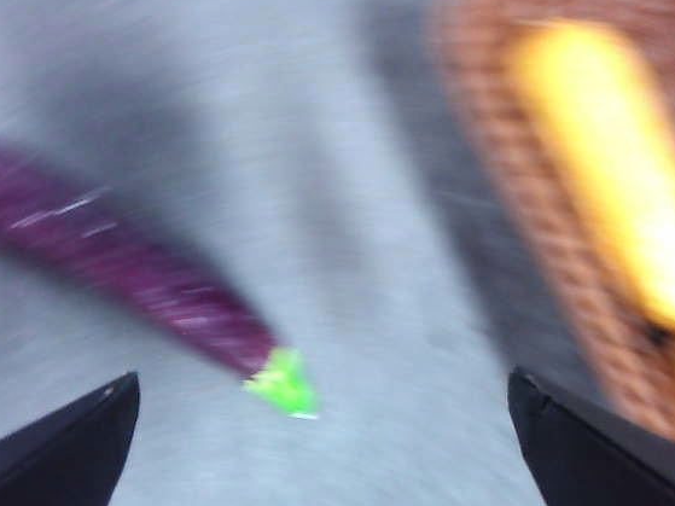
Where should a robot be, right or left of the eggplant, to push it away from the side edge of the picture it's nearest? Left.
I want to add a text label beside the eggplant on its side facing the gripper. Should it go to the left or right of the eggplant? Right.
